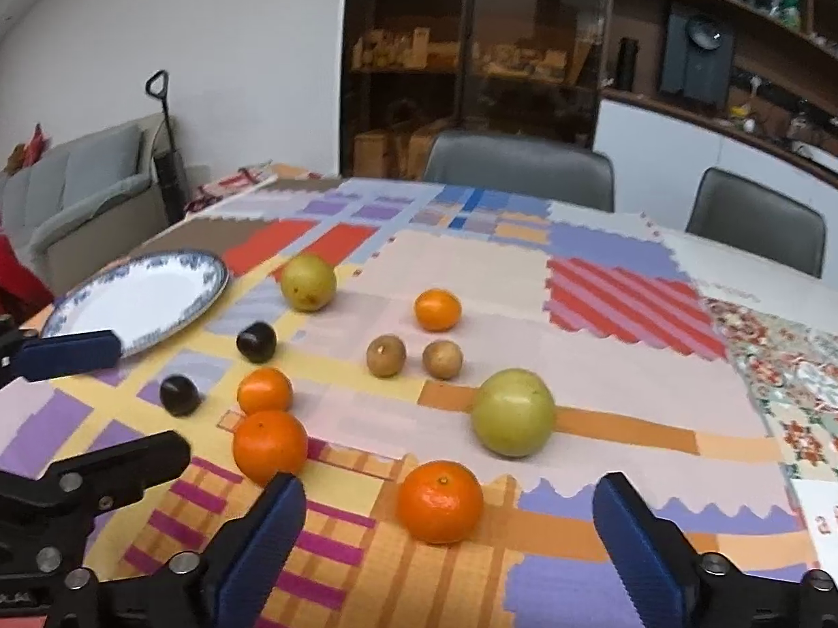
Work out how far the partly hidden orange at (441, 500) is from the blue-rimmed white plate at (149, 297). Report lengths in cm.

36.3 centimeters.

For a 7 centimeters opening, is the partly hidden orange at (441, 500) narrow enough? Answer yes or no.

Yes.

What's the camera depth reading for the blue-rimmed white plate? Report lengths in cm.

34.1 centimeters.

